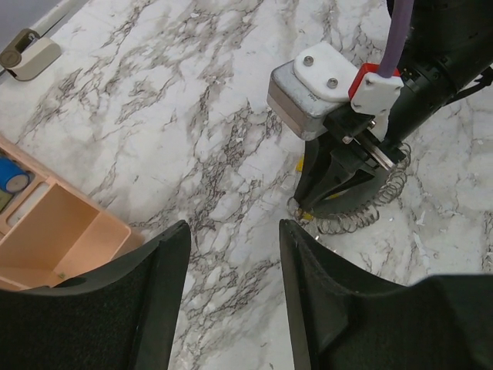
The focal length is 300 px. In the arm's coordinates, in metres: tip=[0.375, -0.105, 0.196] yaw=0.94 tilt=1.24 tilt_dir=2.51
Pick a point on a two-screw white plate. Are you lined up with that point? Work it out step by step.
Two-screw white plate: pixel (327, 69)
Where the gripper would land if lowered vertically: (244, 268)
Offset right in the image ≈ 0.051 m
Offset up in the image ≈ 0.081 m
Image right, in the arm's axes = (cos(yaw), sin(yaw)) = (cos(0.94), sin(0.94)) = (0.590, 0.808)
Image up, in the arm's axes = (-sin(yaw), cos(yaw)) = (-0.808, 0.590)
Move = offset right · image right + offset up · image up = 0.051 · (0.590, 0.808) + 0.081 · (-0.808, 0.590) = (-0.035, 0.089) m
New position = tip + move = (0.375, -0.105) + (-0.035, 0.089) = (0.340, -0.016) m
Distance to move = √((-0.035)² + 0.089²) = 0.096 m
Lined up (within 0.02 m)? 0.096 ≥ 0.02, so no
